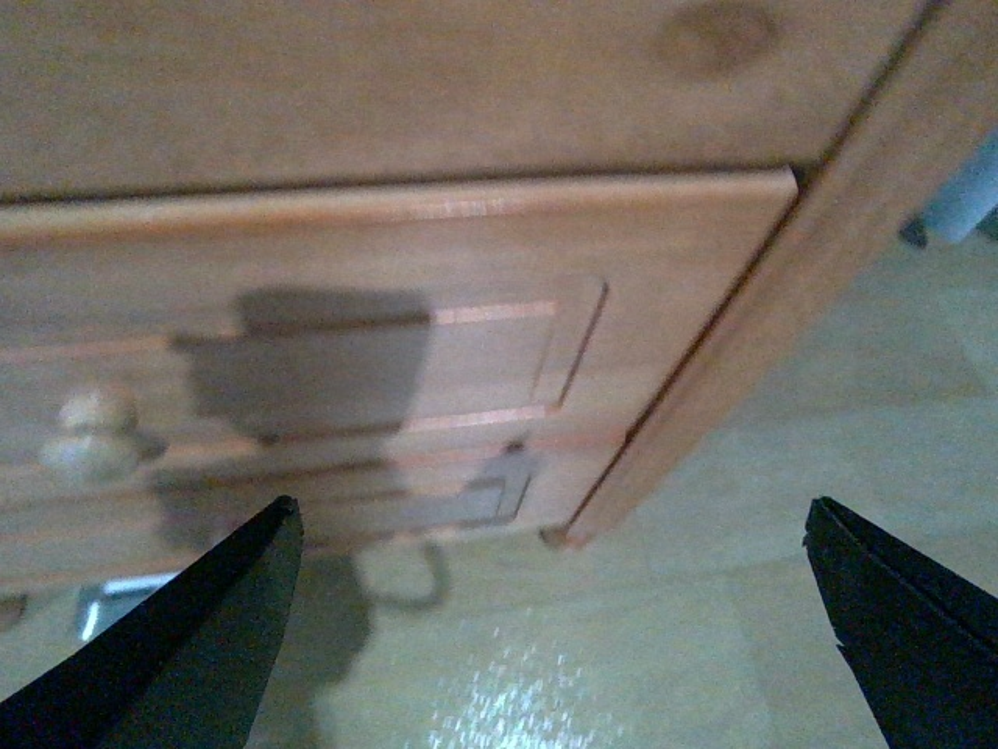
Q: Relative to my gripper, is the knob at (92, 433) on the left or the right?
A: left
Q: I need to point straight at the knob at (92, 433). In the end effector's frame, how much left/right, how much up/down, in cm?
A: left 13.1 cm / down 3.7 cm
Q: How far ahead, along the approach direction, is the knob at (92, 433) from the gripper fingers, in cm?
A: approx. 7.7 cm
